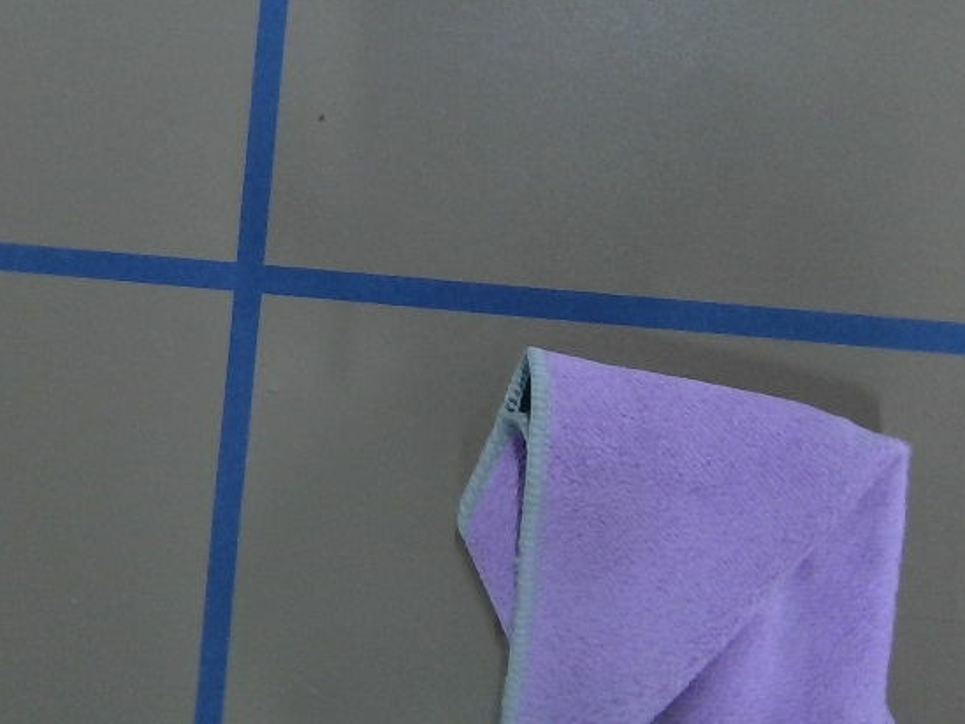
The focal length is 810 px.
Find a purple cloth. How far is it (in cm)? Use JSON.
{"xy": [684, 543], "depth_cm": 23.7}
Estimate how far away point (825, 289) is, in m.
0.263
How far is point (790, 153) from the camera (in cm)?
26.4
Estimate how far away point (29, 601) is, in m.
0.293
